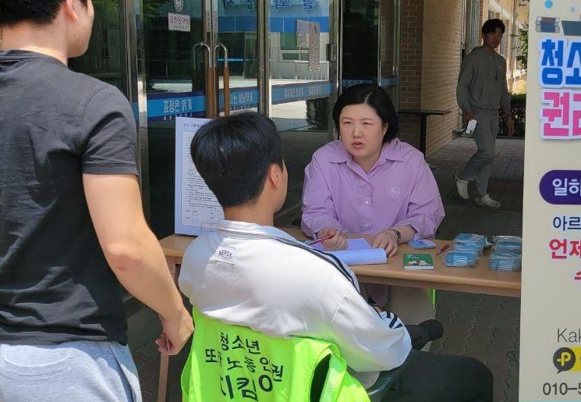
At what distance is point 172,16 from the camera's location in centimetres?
458

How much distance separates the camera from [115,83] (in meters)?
4.16

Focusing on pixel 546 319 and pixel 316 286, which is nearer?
pixel 316 286

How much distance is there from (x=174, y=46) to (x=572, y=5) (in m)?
3.08

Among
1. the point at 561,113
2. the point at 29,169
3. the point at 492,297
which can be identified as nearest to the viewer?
the point at 29,169

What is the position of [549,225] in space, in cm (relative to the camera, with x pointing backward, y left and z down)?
(-220, -82, 8)

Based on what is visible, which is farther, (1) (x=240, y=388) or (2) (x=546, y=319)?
(2) (x=546, y=319)

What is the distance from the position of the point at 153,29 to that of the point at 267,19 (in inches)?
74.8

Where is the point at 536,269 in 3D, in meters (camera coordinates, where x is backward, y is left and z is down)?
(-2.22, -0.78, 0.22)

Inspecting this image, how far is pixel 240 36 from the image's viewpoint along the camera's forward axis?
18.4ft

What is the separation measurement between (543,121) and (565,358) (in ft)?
2.54

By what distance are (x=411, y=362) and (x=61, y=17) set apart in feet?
4.78

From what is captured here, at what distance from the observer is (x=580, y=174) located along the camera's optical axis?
216 cm

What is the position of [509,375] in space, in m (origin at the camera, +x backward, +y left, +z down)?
(-3.68, -1.15, 0.91)

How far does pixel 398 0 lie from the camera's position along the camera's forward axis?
33.2 ft

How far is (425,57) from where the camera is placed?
10.5 m

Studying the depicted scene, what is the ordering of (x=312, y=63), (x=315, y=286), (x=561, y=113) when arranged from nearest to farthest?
(x=315, y=286)
(x=561, y=113)
(x=312, y=63)

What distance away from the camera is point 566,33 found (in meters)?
2.09

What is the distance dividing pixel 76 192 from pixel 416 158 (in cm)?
214

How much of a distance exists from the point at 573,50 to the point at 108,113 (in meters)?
1.48

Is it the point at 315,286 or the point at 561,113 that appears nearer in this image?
the point at 315,286

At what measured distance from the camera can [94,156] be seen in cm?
131

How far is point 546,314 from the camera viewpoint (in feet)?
7.33
